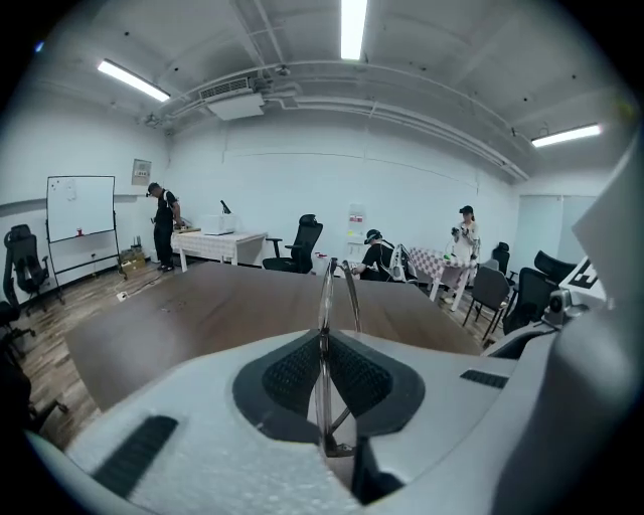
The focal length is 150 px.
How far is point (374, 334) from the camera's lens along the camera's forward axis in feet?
1.289

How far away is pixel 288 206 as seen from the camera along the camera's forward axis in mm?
2420

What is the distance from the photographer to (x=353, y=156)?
221.0 centimetres

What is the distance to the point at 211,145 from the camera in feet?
7.354

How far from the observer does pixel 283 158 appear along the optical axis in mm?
2274

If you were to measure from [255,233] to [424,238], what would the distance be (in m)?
2.843

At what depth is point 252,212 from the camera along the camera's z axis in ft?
8.097

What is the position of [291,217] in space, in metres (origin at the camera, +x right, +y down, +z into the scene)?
(-0.497, -0.608, 2.449)

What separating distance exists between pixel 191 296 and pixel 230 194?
2.607 m

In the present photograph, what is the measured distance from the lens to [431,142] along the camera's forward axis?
2041 millimetres

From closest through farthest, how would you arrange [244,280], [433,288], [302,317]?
[302,317] → [244,280] → [433,288]

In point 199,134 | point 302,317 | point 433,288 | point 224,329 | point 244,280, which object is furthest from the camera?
point 199,134

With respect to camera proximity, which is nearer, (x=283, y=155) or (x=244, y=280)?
(x=244, y=280)

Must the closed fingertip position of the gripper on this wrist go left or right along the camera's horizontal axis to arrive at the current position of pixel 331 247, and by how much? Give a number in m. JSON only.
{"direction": "right", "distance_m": 0.159}

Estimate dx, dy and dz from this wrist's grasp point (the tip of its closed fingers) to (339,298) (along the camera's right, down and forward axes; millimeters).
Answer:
(63, 118, 470)

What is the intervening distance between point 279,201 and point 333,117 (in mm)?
1770

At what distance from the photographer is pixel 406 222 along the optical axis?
2356 mm

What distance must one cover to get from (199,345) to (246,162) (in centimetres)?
295.0

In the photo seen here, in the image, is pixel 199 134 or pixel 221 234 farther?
pixel 199 134

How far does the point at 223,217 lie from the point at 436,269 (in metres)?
2.849

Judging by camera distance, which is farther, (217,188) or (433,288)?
(217,188)

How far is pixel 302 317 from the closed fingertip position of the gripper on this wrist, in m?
0.373

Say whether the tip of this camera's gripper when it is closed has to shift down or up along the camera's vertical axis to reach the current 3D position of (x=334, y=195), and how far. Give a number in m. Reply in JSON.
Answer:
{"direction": "up", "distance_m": 1.001}

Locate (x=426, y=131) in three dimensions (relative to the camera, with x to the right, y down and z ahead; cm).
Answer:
(165.3, -195.2, 172.0)

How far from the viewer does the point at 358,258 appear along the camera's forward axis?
2337mm

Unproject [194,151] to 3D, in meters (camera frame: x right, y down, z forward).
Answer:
(-2.649, -2.163, 2.256)

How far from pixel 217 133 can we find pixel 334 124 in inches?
89.98
